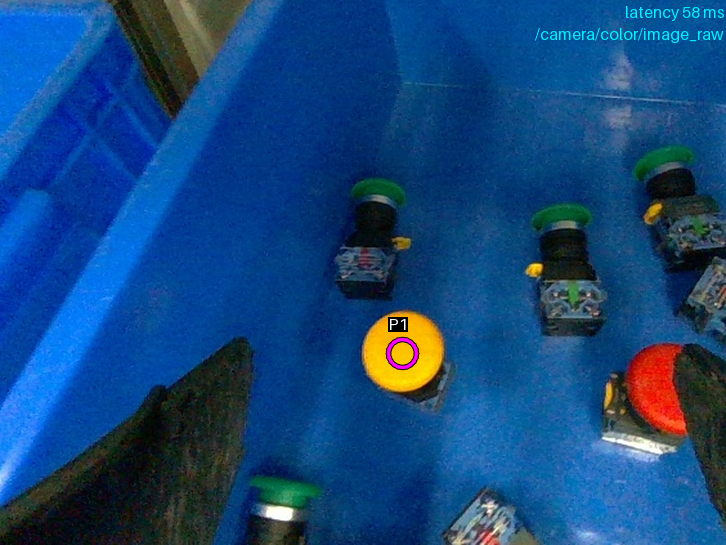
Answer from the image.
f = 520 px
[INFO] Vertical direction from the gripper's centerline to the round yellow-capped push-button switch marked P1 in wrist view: down
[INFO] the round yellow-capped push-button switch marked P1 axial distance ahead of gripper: 10.5 cm
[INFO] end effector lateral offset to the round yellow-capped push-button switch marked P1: 1.3 cm to the left
